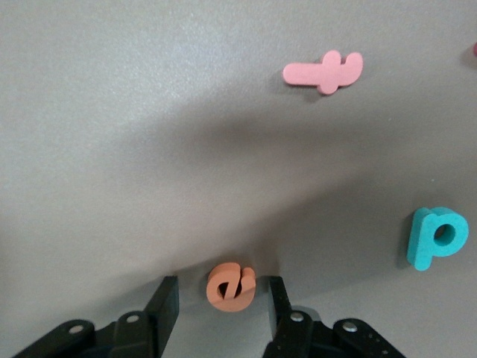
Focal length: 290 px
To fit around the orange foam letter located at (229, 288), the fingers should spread 25 mm.
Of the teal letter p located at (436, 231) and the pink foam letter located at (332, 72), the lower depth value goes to the pink foam letter.
